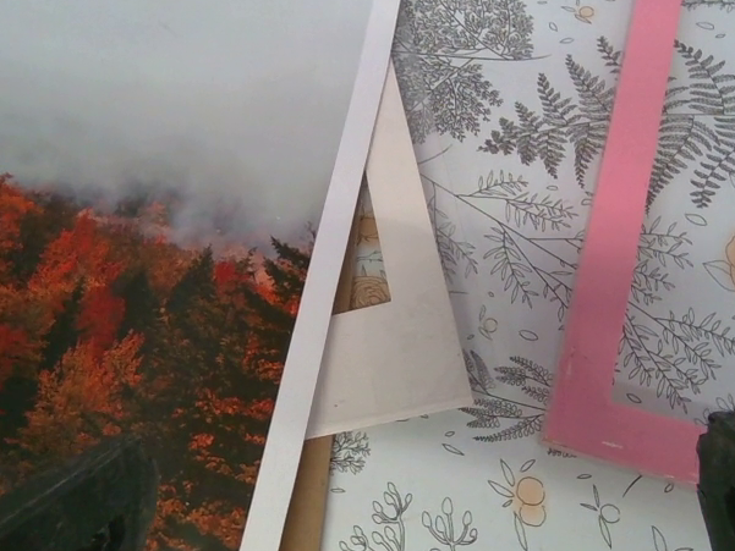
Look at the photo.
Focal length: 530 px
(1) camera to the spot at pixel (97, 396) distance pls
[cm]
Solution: 24.2 cm from the camera.
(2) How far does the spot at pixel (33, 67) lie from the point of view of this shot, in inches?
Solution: That's 13.5 in.
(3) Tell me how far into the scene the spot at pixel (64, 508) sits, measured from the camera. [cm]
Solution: The depth is 6.9 cm.
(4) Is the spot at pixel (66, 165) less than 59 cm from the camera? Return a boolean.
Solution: True
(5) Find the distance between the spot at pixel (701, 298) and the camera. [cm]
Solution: 20.8 cm.
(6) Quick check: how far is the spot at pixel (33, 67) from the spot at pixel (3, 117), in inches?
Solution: Just about 1.5 in.
